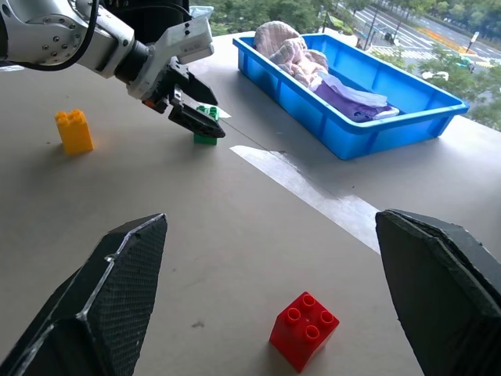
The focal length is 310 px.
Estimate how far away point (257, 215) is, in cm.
32.1
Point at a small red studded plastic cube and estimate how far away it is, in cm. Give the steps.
Pixel: (305, 325)
Edges: (282, 312), (320, 348)
Size in the image = sqrt((320 - 282)^2 + (348 - 312)^2) = 52 px
True size ≈ 3.1 cm
Depth = focal length * true size / size in the image = 310 * 3.1 / 52 = 18.5 cm
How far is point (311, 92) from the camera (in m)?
0.439
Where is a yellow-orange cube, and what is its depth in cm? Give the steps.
Pixel: (72, 123)
Edges: (69, 113), (79, 152)
Size in the image = sqrt((79 - 69)^2 + (152 - 113)^2) = 40 px
True size ≈ 4.6 cm
Depth = focal length * true size / size in the image = 310 * 4.6 / 40 = 35.6 cm
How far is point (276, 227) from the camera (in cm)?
31.2
